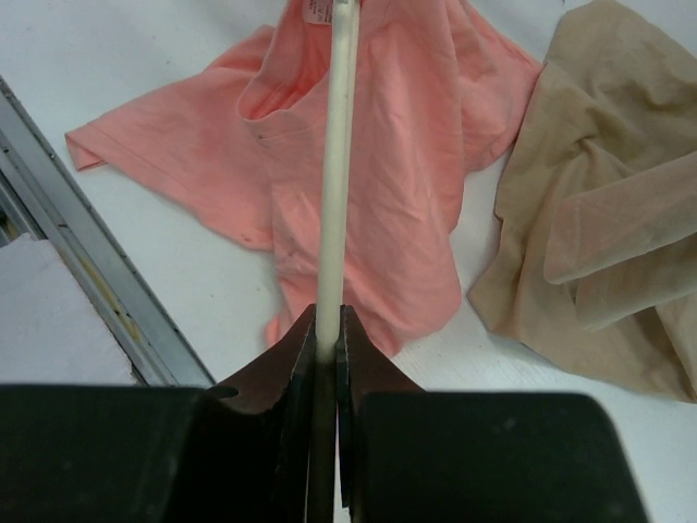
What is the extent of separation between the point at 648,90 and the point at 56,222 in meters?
0.569

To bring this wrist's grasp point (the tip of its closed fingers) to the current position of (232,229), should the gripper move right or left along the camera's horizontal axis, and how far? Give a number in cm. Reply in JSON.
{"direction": "left", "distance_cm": 9.3}

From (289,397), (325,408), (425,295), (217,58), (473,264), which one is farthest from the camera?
(217,58)

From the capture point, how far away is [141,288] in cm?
35.6

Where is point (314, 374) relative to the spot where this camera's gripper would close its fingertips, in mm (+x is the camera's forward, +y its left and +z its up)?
(-40, 3, -11)

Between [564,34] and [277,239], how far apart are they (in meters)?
0.388

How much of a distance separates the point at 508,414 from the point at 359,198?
10.88 inches

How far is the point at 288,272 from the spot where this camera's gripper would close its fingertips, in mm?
182

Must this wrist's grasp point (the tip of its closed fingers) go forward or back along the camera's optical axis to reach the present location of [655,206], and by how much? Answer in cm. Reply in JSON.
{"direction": "forward", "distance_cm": 4.4}

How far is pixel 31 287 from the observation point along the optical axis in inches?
13.52

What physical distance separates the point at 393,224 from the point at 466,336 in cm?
12.9

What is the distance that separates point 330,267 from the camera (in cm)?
11.5

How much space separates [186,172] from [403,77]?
20.6 centimetres

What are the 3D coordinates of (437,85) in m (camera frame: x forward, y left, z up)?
(0.293, -0.061, 0.126)

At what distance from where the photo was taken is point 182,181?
372mm

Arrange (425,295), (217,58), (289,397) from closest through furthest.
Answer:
(289,397)
(425,295)
(217,58)

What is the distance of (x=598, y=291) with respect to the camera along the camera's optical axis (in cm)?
25.4

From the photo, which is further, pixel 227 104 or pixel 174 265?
pixel 227 104

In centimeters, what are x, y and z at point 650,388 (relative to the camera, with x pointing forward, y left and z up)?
(34.8, -24.9, -9.9)

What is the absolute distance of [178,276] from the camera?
35.4cm

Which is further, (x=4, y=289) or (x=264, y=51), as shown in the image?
(x=264, y=51)

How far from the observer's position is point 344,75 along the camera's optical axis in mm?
129

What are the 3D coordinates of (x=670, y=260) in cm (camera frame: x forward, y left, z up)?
(21.1, -16.1, 0.4)

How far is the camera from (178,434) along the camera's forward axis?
0.037 metres

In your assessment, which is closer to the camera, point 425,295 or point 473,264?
point 425,295

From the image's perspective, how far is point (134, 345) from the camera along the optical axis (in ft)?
1.118

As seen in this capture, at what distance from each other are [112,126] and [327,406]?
37.0 cm
